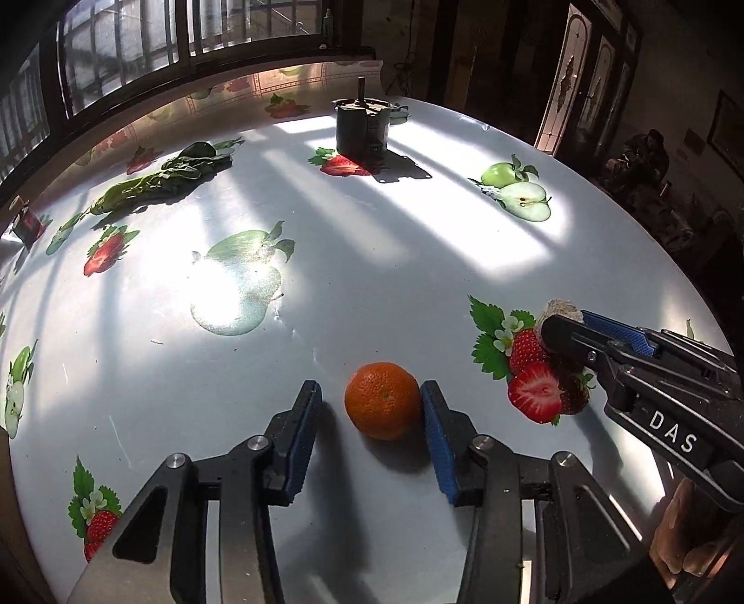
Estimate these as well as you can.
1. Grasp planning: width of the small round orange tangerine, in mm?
29 millimetres.
